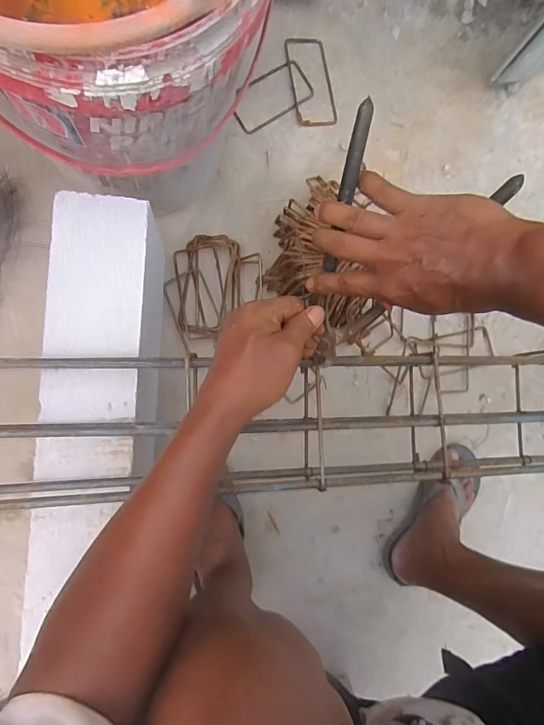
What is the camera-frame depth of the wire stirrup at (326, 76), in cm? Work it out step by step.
Edges: (302, 37), (318, 127)
Physical size parallel to the image plane ≈ 15.8 cm
Size in the image = √((318 − 302)² + (127 − 37)²) = 91 px
Focal length ≈ 400 px
Depth = focal length × physical size ÷ size in the image = 400 × 15.8 ÷ 91 = 69.5 cm
